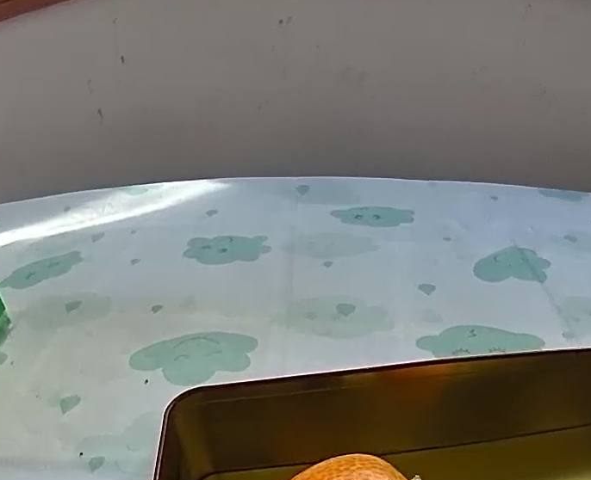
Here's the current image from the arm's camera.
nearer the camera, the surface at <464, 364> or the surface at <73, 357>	the surface at <464, 364>
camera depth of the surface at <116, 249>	39.9 cm
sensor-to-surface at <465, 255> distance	36.7 cm
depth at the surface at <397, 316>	30.1 cm
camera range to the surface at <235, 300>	32.4 cm
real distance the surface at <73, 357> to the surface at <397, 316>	18.9 cm
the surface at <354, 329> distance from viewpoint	29.2 cm
